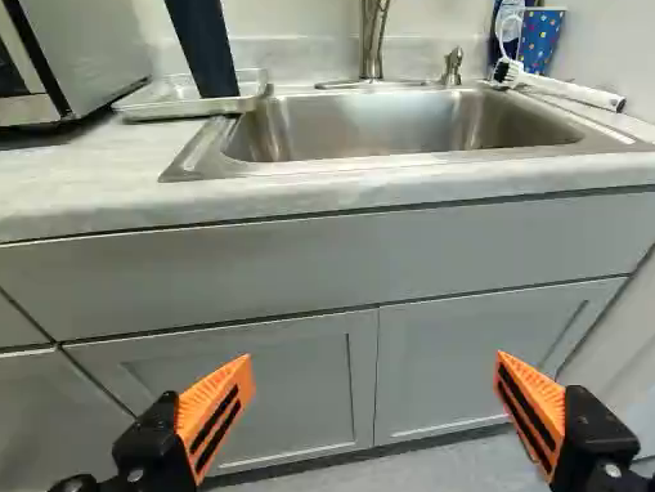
For the blue patterned cup @ (539, 37), the width is 79 mm.
Measured point to point, the dark blue cup @ (201, 41) and the white-handled brush are 696 mm apart.
In the real scene, the faucet and the steel sink are separated by 187 mm, point to point.
For the dark blue cup @ (201, 41) versus the white-handled brush, closer to the camera is the dark blue cup.
